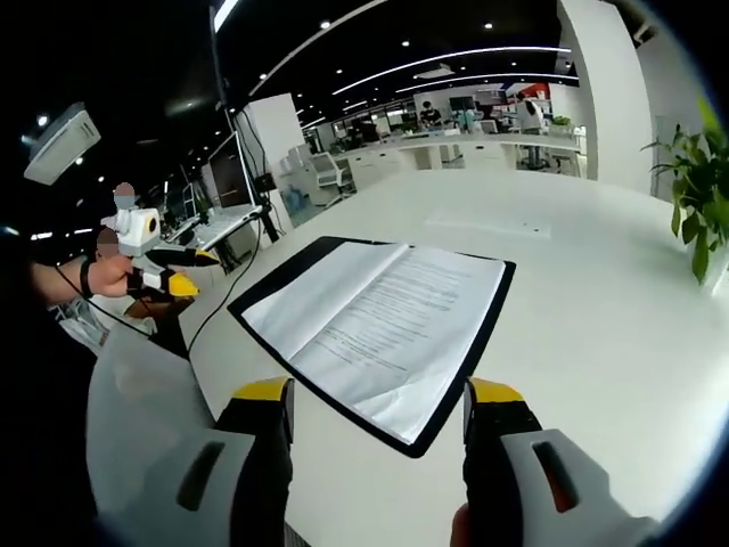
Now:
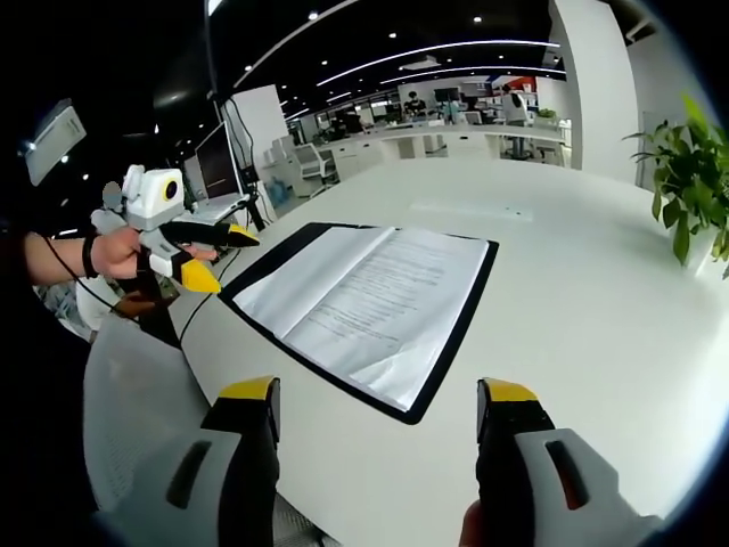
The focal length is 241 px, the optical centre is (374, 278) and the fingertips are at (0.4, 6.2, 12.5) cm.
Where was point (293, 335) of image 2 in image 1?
[300, 357]
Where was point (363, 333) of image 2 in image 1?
[371, 360]
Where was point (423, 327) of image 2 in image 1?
[433, 356]
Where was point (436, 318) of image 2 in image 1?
[448, 347]
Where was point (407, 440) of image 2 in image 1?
[410, 472]
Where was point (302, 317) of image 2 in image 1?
[309, 339]
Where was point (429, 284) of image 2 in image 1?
[442, 309]
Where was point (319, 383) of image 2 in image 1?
[325, 409]
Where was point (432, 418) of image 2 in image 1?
[436, 452]
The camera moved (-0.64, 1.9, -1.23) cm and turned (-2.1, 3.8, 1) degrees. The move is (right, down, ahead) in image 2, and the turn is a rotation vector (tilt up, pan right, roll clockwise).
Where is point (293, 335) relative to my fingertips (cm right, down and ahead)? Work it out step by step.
Same point in image 1: (300, 357)
Lens distortion: too large to triangulate
Estimated depth ≈ 29.4 cm
Right of the camera ≈ -10.5 cm
Down from the camera ≈ 7.4 cm
Offset = (right, down, depth) - fingertips = (-10.5, 7.4, 29.4) - (0.4, 6.2, 12.5) = (-10.9, 1.2, 16.9) cm
If I closed now, would that point be between the fingertips? no
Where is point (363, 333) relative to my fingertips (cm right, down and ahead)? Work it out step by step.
Same point in image 1: (371, 360)
Lens distortion: too large to triangulate
Estimated depth ≈ 27.2 cm
Right of the camera = (x - centre x) × depth / focal length = (363 - 374) × 27.2 / 241 = -1.2 cm
Down from the camera = (y - centre y) × depth / focal length = (333 - 278) × 27.2 / 241 = 6.2 cm
Offset = (right, down, depth) - fingertips = (-1.2, 6.2, 27.2) - (0.4, 6.2, 12.5) = (-1.6, 0.0, 14.7) cm
If I closed now, would that point be between the fingertips? no
